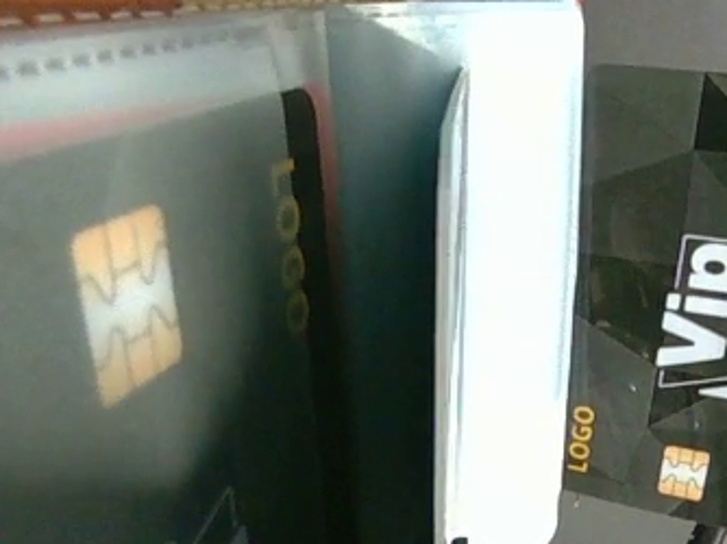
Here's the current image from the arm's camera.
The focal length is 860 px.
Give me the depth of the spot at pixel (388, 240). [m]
It's roughly 0.105 meters from the lens.
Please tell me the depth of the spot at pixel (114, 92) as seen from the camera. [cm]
It's 6.5 centimeters away.
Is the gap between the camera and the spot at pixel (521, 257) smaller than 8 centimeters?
Nope.
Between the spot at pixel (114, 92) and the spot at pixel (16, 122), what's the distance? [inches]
Looks like 0.4 inches.
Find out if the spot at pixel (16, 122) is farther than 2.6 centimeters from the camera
Yep.
